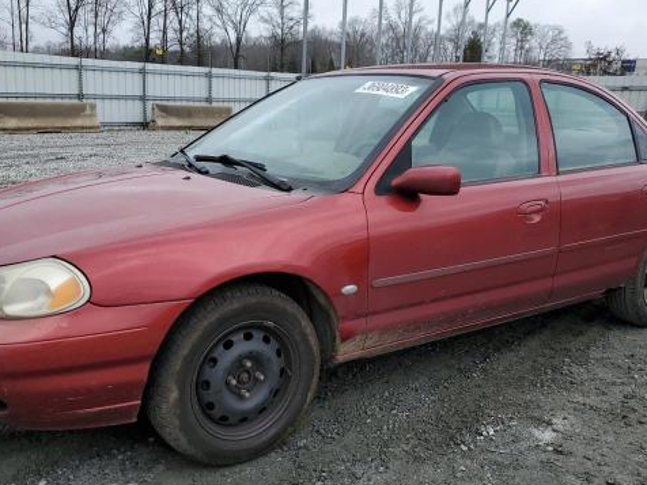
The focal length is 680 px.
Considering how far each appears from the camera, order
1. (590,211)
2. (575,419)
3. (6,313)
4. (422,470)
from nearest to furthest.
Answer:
1. (6,313)
2. (422,470)
3. (575,419)
4. (590,211)

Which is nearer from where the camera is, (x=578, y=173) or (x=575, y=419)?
(x=575, y=419)

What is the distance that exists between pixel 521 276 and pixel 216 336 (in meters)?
1.79

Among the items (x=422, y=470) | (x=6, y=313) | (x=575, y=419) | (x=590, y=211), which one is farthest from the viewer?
(x=590, y=211)

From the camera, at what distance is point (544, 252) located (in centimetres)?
364

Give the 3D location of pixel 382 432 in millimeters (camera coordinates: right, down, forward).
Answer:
(267, 858, 3037)

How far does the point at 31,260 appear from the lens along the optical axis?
2.31 metres

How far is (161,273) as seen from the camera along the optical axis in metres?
2.39

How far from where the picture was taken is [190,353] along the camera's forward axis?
247 centimetres

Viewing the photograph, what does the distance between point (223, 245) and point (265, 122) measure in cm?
139

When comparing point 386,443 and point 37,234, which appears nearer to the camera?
point 37,234

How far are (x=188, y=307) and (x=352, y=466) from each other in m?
0.96

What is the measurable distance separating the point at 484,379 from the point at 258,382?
4.85ft

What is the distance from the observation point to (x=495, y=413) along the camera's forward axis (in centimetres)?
327

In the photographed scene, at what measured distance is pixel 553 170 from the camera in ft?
12.2

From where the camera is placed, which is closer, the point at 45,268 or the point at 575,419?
the point at 45,268

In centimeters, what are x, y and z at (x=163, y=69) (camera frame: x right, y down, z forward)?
(-546, -589, 2350)

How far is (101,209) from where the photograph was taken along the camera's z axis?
8.84 feet

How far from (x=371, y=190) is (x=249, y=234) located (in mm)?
644

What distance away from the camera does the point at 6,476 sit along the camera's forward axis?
2.54m

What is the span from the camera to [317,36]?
66.6m

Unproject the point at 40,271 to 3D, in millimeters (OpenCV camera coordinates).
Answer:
(-958, 97, 2284)

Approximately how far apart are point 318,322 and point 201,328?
2.09 ft
